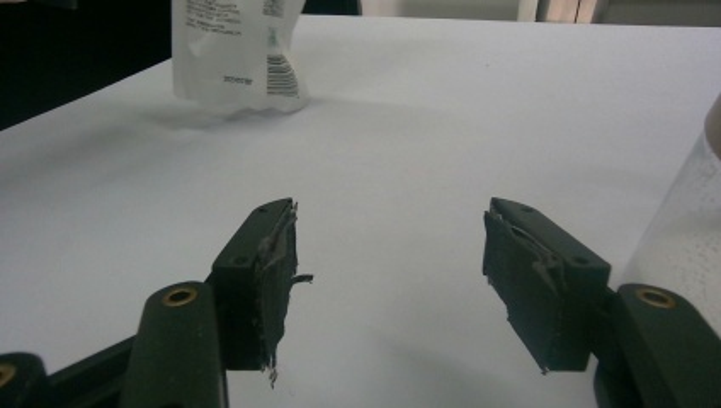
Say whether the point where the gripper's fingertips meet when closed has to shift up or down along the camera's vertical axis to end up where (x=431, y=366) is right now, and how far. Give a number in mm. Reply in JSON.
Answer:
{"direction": "down", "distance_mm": 51}

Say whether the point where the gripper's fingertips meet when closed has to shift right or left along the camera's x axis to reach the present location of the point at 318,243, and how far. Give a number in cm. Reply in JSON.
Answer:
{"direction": "left", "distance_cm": 2.9}

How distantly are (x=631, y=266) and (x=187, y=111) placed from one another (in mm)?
320

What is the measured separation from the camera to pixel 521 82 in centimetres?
28.9

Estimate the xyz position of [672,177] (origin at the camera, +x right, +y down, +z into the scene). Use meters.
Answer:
(0.161, -0.013, 0.189)

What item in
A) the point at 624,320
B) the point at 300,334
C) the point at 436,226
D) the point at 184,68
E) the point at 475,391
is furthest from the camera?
the point at 184,68

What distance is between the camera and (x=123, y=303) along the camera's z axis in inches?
6.52

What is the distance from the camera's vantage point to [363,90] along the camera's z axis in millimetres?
307

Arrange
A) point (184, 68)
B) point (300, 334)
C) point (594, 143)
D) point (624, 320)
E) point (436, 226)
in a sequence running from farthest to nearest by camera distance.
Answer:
point (184, 68) > point (594, 143) > point (436, 226) > point (300, 334) > point (624, 320)

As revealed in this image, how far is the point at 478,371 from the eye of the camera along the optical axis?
0.127 meters

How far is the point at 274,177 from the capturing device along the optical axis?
22.7cm

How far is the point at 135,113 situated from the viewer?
32.1 cm

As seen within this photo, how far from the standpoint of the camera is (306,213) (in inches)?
7.81

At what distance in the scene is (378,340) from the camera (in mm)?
139

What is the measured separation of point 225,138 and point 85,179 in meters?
0.095

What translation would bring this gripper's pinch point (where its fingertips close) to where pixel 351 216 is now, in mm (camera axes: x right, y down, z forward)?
(-13, 0, 80)

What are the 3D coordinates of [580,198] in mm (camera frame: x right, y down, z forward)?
(111, -3, 185)

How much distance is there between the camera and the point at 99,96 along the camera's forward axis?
35.9 centimetres

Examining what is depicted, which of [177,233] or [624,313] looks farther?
[177,233]

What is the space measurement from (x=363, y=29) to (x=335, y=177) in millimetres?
282

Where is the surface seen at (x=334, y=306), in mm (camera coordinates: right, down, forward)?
(-11, 43, 153)

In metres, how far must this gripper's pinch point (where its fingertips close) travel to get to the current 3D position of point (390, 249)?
0.063

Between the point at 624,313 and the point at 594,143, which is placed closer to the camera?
the point at 624,313

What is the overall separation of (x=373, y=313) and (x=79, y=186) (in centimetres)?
22.1

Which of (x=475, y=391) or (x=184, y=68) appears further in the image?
(x=184, y=68)

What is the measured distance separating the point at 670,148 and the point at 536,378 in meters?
0.168

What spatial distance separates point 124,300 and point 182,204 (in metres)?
0.066
